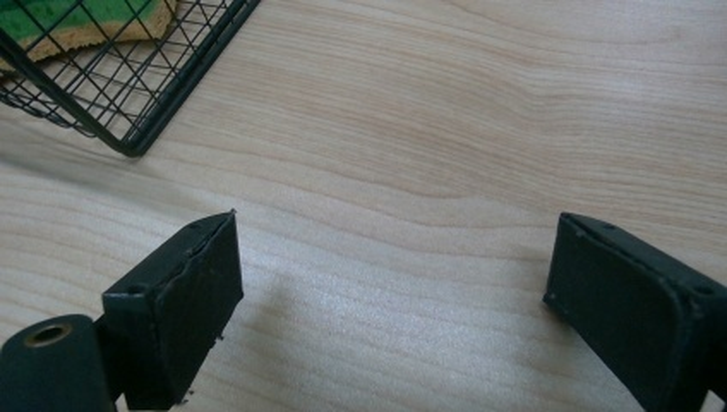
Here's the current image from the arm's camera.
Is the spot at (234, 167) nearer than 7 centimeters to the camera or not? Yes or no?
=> No.
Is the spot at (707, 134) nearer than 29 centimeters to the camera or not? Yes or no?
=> Yes.
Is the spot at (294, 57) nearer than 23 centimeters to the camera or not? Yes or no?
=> Yes.
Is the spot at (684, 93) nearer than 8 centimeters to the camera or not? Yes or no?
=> No.
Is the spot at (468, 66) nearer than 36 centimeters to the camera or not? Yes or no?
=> Yes.
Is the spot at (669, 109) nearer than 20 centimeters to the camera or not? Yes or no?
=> Yes.
